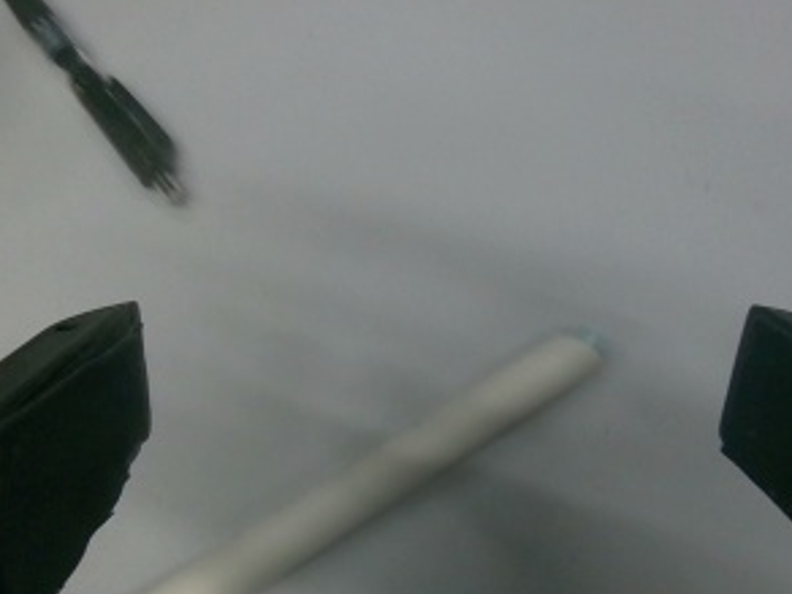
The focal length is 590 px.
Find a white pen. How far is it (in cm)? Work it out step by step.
Position in the image: (397, 473)
Opposite edges: (345, 470), (374, 516)
Apparent size = √((374 - 345)² + (516 - 470)²) = 54 px
Actual size ≈ 1.2 cm
Distance from the camera = focal length × actual size / apparent size = 590 × 1.2 / 54 = 13.1 cm
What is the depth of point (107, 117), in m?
0.188
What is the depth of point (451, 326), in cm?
16.0
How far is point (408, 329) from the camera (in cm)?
16.0
